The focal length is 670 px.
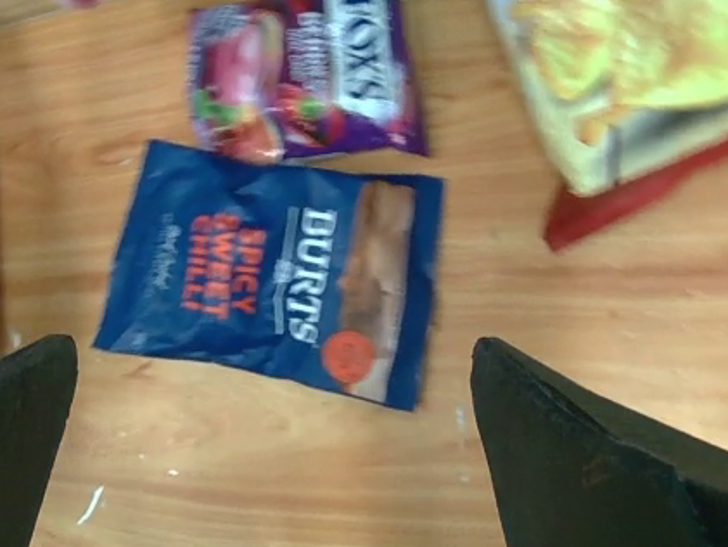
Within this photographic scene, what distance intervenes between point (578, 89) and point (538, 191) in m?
0.085

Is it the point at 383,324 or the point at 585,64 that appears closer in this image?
the point at 585,64

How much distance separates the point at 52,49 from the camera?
500 millimetres

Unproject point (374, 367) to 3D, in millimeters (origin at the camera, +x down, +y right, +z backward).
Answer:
(53, 5, -383)

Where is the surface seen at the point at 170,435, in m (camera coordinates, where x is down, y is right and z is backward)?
(0.107, -0.128, -0.435)

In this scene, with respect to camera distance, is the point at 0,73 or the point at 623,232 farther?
the point at 0,73

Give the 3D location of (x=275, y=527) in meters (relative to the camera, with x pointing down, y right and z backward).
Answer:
(0.154, -0.054, -0.407)

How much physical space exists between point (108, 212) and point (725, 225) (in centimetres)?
38.3

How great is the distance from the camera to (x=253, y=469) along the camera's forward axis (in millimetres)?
415

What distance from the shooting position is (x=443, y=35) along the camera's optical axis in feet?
1.336

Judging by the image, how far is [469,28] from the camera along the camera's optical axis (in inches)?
15.85

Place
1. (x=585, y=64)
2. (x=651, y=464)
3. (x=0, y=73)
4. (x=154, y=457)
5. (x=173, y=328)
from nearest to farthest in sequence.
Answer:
(x=651, y=464)
(x=585, y=64)
(x=173, y=328)
(x=154, y=457)
(x=0, y=73)

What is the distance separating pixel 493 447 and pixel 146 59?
42.5cm

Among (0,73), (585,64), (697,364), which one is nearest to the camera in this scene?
(585,64)

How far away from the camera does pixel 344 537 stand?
39.4cm

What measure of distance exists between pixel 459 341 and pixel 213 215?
15.8 centimetres

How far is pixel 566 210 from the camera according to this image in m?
0.355

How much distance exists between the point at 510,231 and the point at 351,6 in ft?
0.529

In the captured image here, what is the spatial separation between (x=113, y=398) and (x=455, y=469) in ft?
0.772

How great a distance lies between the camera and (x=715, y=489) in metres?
0.072

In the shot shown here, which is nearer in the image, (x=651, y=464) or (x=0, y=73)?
(x=651, y=464)

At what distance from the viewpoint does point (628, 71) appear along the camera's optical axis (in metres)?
0.296

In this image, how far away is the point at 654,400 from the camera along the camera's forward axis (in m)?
0.355
